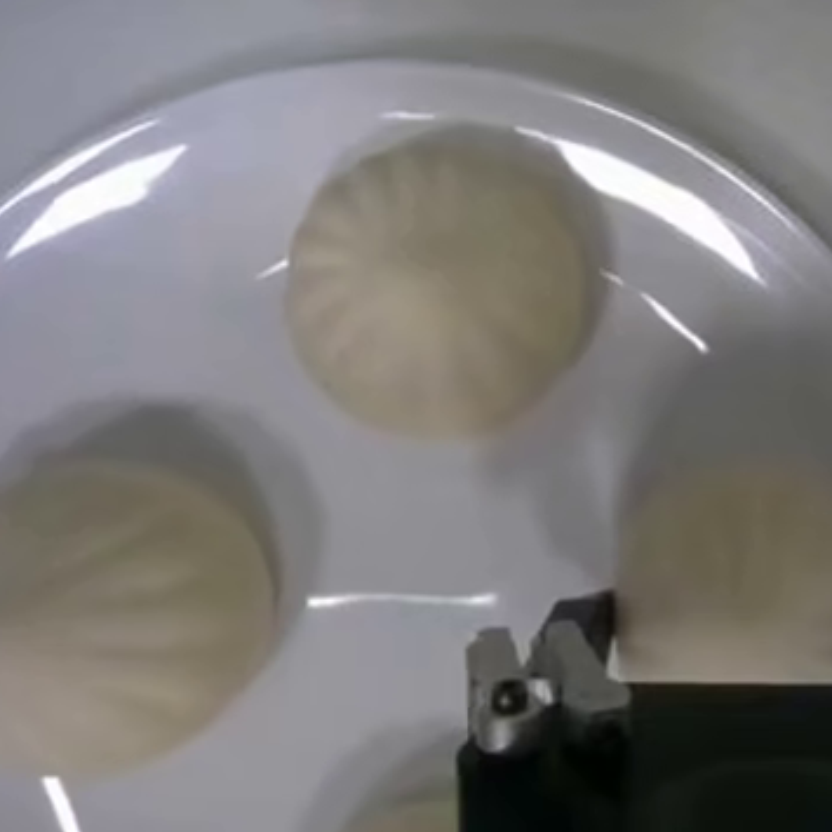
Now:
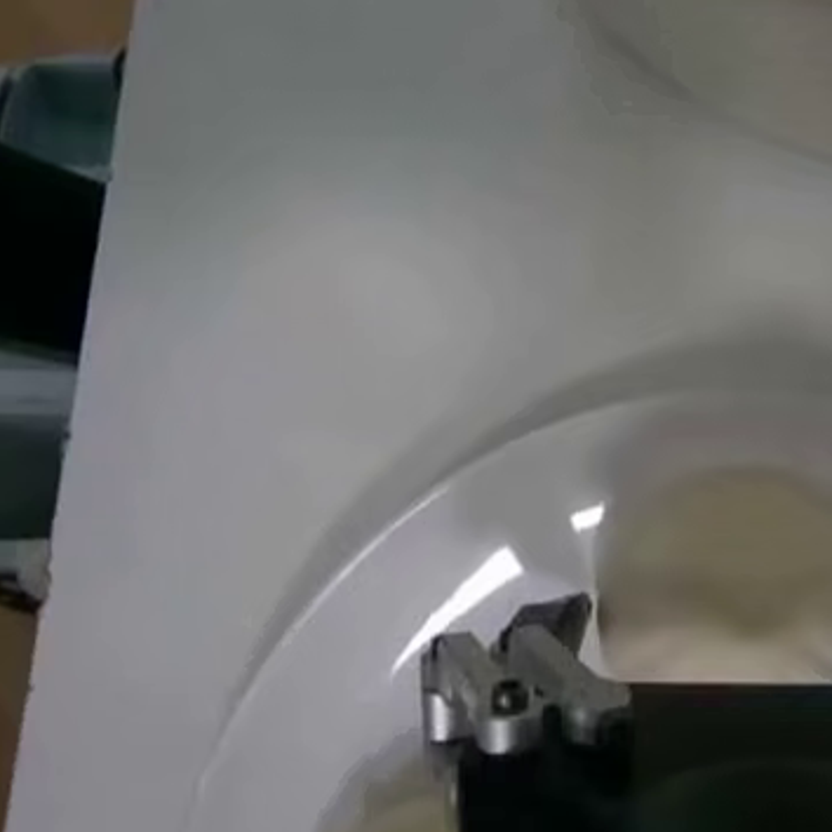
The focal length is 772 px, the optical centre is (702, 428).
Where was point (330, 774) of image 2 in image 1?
[6, 446]
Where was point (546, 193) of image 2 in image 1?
out of view
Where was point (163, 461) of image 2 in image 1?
out of view
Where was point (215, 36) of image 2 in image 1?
out of view
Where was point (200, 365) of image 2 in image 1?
out of view
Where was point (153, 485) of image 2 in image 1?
out of view
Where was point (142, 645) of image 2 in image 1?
out of view
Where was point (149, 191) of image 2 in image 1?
out of view
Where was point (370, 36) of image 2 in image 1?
out of view
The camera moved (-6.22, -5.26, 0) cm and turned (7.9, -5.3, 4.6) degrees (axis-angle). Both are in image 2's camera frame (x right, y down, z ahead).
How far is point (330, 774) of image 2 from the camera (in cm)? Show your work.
Match in image 1: (6, 446)
Lens distortion: too large to triangulate
Estimated depth ≈ 22.8 cm
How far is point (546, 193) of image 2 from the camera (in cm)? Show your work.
Match in image 1: out of view, so can't triangulate
Estimated depth ≈ 26.6 cm
